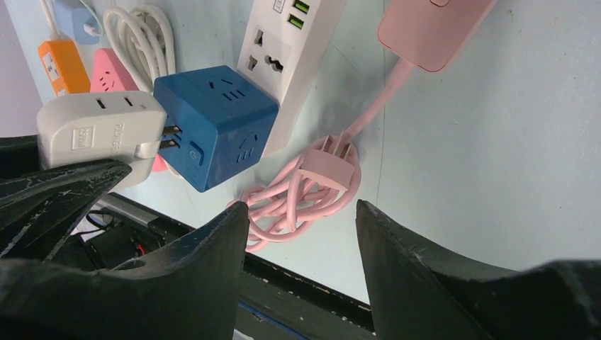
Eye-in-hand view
Relative to the blue plastic cube socket @ <222, 111>, is a leftward gripper move in the camera view a move toward or away from it?

toward

Is the statement 'the blue plastic cube socket @ <222, 111> is to the left of the gripper, as the camera sees it' false or true?

true

If y increases upward from the bottom of the image, is the y of the white power strip @ <290, 27> minus the y of the blue plastic cube socket @ <222, 111> negative or positive?

positive

If you rotated this photo by 180 degrees, would the white power strip @ <290, 27> be the higher of the two, compared with the blue plastic cube socket @ <222, 111>?

no

